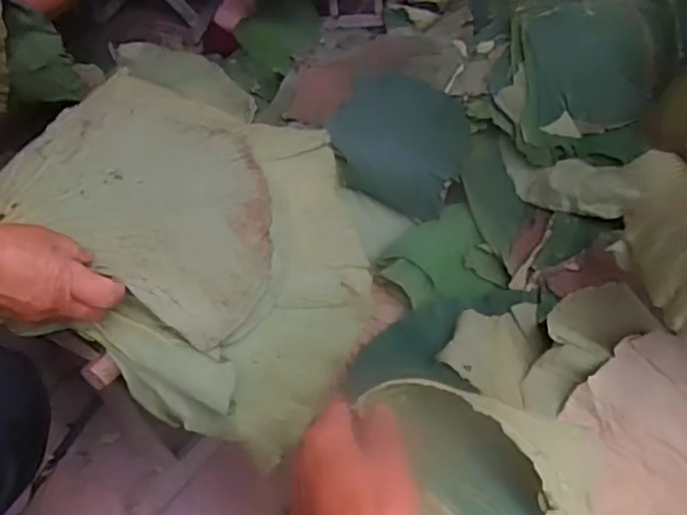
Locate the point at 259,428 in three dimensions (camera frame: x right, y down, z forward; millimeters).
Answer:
(-77, 156, 582)

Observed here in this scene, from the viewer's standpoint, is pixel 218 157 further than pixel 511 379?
No

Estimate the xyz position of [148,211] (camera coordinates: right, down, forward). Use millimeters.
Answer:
(-191, -45, 622)

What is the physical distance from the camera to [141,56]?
4.102 ft

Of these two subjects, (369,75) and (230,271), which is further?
(369,75)

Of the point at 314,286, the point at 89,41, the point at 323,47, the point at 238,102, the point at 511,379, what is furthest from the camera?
the point at 89,41

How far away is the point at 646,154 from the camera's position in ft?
3.56

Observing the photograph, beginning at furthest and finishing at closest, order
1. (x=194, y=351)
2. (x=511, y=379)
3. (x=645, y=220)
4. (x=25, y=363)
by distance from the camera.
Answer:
(x=511, y=379) → (x=645, y=220) → (x=194, y=351) → (x=25, y=363)

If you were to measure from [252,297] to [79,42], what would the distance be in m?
1.25

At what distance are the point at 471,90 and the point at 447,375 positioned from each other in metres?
0.56

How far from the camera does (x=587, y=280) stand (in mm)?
953

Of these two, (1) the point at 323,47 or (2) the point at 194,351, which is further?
(1) the point at 323,47

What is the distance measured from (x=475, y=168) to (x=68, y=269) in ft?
2.55

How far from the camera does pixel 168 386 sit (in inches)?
21.64

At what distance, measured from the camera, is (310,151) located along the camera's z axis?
701 mm

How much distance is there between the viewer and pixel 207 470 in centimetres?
78.8

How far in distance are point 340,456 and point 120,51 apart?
1122 mm

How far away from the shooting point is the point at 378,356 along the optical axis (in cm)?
83.9

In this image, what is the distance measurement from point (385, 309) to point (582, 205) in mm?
363

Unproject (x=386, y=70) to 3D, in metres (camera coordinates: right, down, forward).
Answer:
(0.082, -0.356, 1.228)

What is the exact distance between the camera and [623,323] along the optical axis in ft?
2.95

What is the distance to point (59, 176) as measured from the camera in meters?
0.65

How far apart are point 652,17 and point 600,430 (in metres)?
0.88
